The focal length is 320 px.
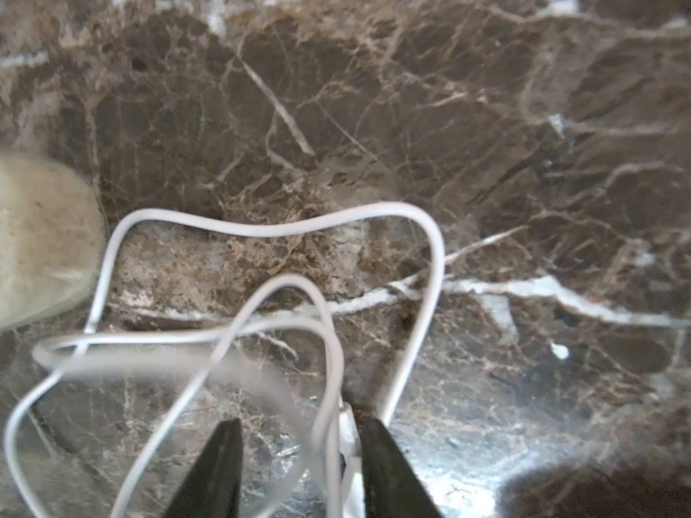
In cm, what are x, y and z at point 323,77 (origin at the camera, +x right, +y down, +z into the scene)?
(-0.9, -6.2, 11.8)

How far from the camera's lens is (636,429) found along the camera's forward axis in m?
0.128

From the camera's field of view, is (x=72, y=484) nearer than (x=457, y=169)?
No

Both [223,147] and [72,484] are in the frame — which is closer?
[223,147]

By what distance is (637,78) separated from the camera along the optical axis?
0.115 meters

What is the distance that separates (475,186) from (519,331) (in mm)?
50

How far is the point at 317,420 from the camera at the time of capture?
132 mm

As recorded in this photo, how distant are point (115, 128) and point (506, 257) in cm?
15.9

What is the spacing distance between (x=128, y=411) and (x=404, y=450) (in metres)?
0.122

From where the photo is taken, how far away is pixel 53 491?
14.5cm

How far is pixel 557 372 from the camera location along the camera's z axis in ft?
0.417

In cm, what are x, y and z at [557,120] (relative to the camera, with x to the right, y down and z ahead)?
(6.8, -4.3, 11.7)

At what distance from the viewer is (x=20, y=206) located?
0.091m

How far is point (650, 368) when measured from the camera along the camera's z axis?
12.5 centimetres

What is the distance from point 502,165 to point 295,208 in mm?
73

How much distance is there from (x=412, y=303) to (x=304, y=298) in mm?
41

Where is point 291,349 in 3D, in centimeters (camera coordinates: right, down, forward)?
(-2.3, 3.4, 13.0)

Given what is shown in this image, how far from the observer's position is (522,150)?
4.67 inches

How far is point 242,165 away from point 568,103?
0.113 metres

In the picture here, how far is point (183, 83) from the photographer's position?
0.119 m

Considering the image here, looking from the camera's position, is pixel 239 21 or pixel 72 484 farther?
pixel 72 484
